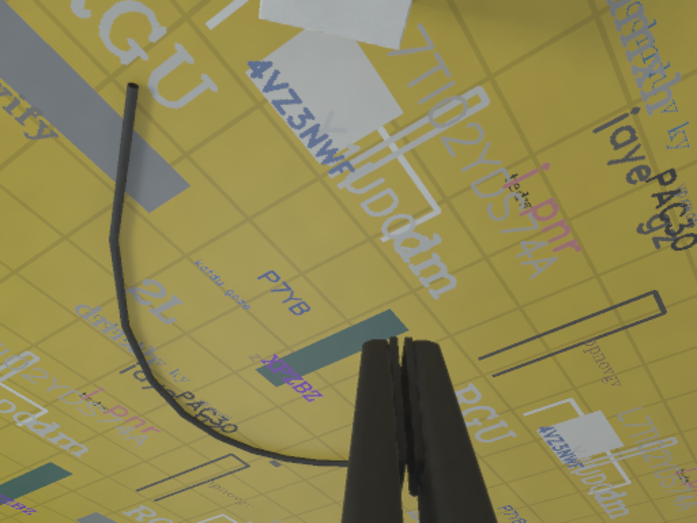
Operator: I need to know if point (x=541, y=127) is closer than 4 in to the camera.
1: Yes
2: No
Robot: 2
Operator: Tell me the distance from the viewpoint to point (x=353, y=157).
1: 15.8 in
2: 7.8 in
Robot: 2
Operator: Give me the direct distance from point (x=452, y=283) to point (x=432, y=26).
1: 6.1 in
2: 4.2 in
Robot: 2
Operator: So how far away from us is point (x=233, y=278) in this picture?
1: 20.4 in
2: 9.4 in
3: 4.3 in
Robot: 2
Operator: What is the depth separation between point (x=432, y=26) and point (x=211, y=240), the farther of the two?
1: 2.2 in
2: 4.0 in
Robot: 1
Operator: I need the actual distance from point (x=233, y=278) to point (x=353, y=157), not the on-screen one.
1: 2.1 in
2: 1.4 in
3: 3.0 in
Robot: 3
